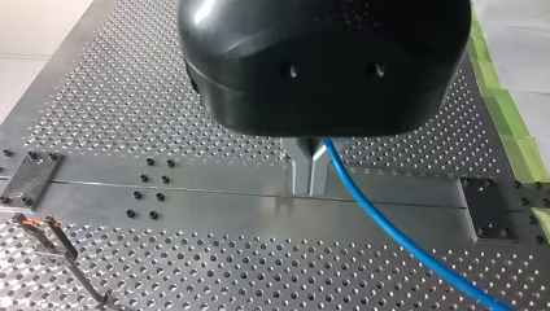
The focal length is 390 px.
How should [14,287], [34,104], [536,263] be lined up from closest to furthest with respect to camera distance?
[14,287], [536,263], [34,104]

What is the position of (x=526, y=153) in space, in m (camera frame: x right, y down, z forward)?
(0.376, -0.022, 0.603)

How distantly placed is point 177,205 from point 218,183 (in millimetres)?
64

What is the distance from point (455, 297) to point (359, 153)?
23.6cm

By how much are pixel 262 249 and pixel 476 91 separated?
48.5cm

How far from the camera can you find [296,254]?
486mm

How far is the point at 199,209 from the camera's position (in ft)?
1.730

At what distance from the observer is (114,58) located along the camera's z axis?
29.18 inches

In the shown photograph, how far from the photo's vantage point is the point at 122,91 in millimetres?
681

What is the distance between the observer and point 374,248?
0.494 metres

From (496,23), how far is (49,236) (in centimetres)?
92.1

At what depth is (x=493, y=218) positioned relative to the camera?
1.711ft

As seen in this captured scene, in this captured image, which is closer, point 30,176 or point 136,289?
point 136,289

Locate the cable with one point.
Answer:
(391, 230)

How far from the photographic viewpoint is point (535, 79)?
726mm

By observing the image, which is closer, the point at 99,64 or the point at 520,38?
the point at 99,64

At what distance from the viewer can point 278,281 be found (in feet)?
1.519

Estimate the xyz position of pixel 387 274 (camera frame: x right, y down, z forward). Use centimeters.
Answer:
(12.9, 12.7, 47.3)
